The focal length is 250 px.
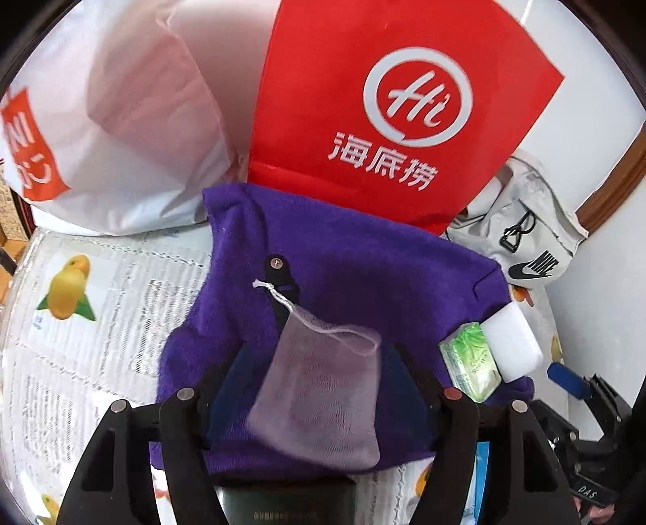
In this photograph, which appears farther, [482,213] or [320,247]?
[482,213]

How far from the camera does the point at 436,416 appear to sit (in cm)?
6.4

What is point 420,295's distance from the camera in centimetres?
24.3

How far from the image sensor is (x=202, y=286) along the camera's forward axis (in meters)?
0.153

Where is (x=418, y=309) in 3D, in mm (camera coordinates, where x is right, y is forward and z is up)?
(99, 233, -29)

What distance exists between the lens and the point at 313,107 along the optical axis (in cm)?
14.9

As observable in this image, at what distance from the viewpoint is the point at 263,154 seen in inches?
7.45

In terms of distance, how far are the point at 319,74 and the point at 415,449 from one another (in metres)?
0.284

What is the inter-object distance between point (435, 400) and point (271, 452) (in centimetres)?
9.6

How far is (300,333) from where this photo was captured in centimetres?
17.2

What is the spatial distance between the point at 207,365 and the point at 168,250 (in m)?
0.118

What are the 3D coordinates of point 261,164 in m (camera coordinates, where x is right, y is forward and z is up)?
(-0.051, 0.199, 0.102)

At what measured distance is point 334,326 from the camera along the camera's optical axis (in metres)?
0.192

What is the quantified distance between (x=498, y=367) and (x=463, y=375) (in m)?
0.073

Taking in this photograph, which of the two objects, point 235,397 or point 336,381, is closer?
point 235,397

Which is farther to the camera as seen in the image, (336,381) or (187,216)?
(187,216)

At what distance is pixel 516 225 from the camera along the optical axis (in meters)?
0.239

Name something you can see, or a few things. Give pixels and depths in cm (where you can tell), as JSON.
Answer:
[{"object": "purple towel", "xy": [363, 282], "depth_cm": 22.7}, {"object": "translucent lilac mesh pouch", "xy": [319, 388]}, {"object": "white plastic bag", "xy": [120, 121]}]
